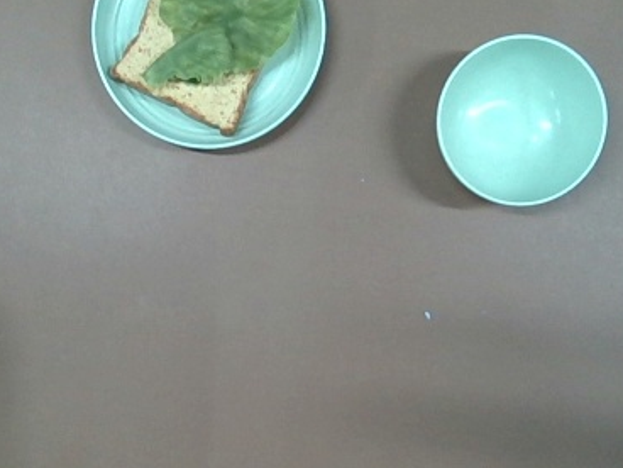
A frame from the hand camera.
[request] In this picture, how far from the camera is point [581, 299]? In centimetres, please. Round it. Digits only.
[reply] 60
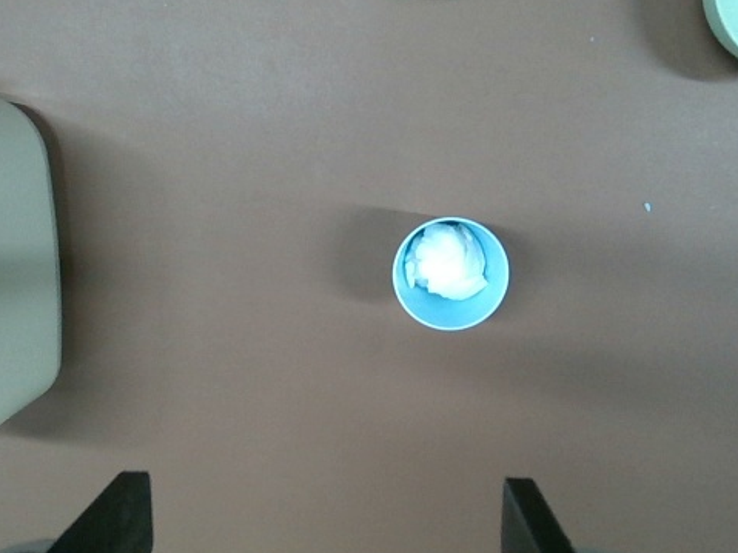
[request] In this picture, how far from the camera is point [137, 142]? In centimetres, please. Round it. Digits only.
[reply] 47
